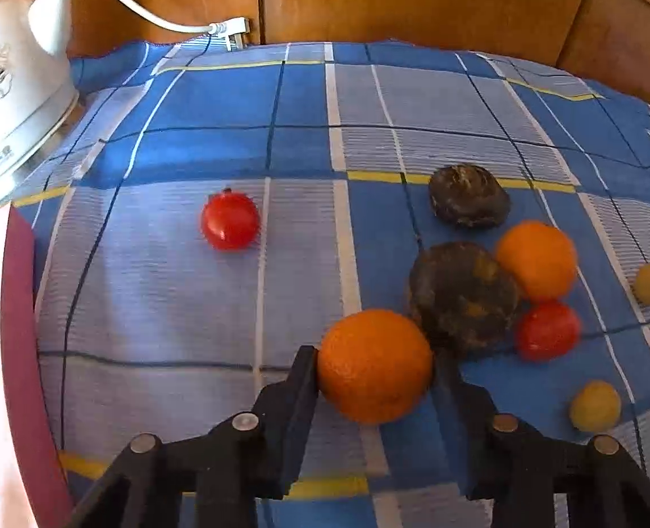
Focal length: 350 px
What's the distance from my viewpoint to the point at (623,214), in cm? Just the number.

19.0

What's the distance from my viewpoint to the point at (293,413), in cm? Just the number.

8.2

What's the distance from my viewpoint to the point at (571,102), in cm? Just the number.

27.8

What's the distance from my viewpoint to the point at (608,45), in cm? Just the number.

29.6

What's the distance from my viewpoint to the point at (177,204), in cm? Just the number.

17.8

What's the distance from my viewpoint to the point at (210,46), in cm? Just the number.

30.6

